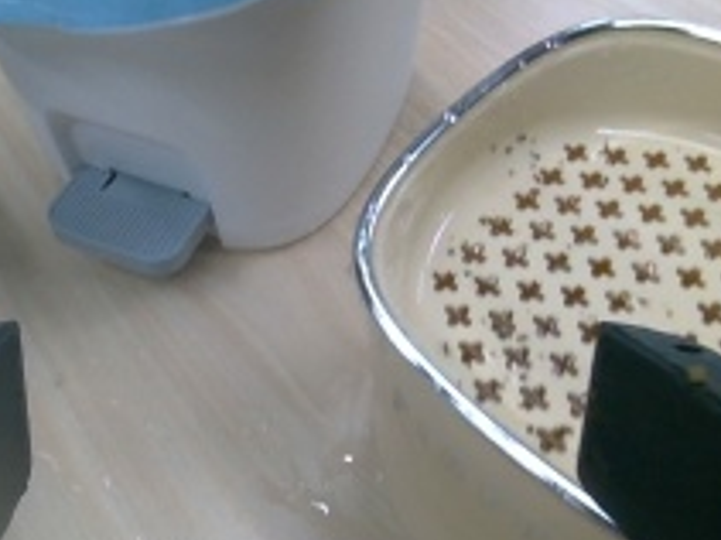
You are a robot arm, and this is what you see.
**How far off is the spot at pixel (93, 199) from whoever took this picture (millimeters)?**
316

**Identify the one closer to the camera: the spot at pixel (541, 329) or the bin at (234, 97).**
spot at pixel (541, 329)

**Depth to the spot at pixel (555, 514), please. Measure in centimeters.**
16.0

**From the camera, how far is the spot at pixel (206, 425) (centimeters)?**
29.0

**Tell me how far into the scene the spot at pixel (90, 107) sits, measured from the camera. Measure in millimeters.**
275

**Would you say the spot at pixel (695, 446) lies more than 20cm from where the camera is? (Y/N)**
N

